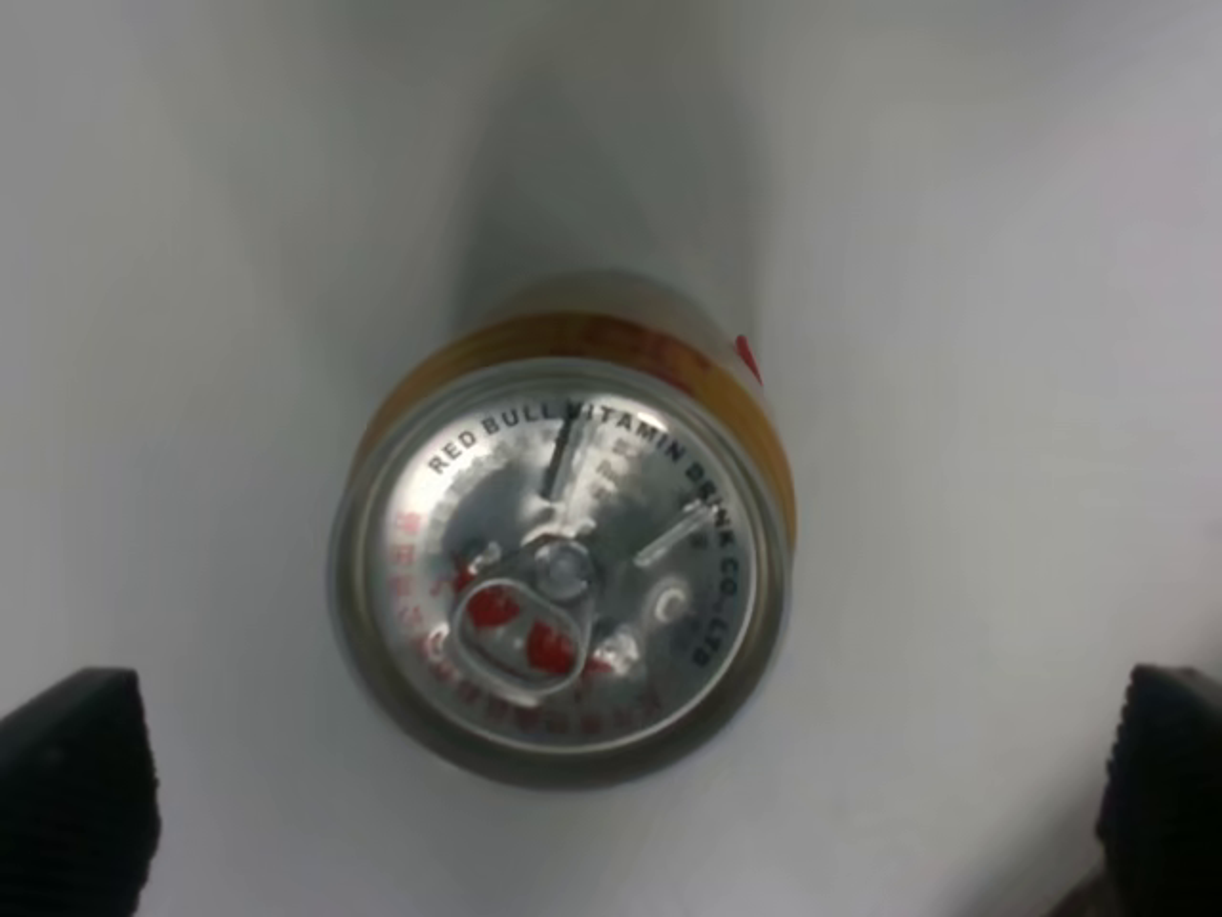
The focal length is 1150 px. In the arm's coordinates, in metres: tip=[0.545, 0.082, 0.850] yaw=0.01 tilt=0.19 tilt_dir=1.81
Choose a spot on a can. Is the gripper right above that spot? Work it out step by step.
Can: pixel (562, 553)
Where the gripper would land: (652, 654)
Error right in the picture: about -0.012 m
Error up in the picture: about 0.014 m
Picture right, in the arm's axes = (cos(yaw), sin(yaw)) = (cos(0.01), sin(0.01)) = (1.000, 0.010)
Picture up, in the arm's axes = (-sin(yaw), cos(yaw)) = (-0.010, 1.000)
Move = error right * picture right + error up * picture up = -0.012 * (1.000, 0.010) + 0.014 * (-0.010, 1.000) = (-0.012, 0.014) m
New position = tip + move = (0.545, 0.082) + (-0.012, 0.014) = (0.533, 0.096) m
Distance to move = sqrt((-0.012)^2 + 0.014^2) = 0.018 m
Lined up (within 0.02 m)? 0.018 < 0.02, so yes
